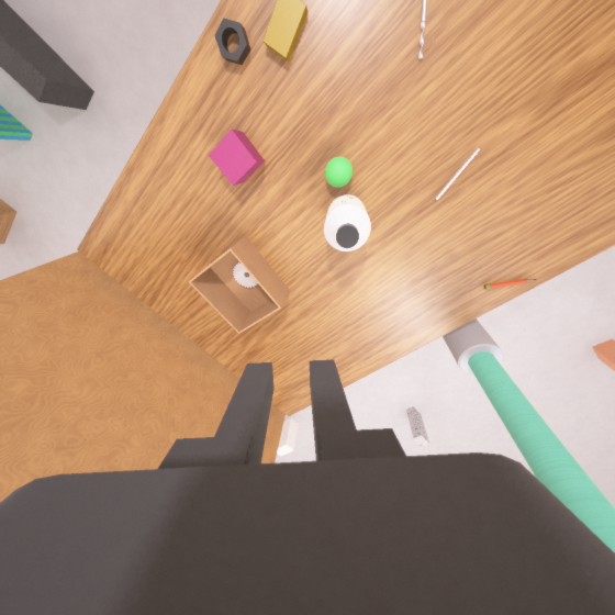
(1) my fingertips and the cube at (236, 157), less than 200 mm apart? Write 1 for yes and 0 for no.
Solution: 0
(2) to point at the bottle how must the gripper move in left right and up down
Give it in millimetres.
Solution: Right 67 mm, up 98 mm
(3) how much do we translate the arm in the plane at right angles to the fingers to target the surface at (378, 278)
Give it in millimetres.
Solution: Right 161 mm, up 9 mm
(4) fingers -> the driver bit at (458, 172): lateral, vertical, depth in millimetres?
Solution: Right 255 mm, up 181 mm, forward 309 mm
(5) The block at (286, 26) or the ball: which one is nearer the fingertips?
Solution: The ball
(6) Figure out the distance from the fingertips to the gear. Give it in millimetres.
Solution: 431 mm
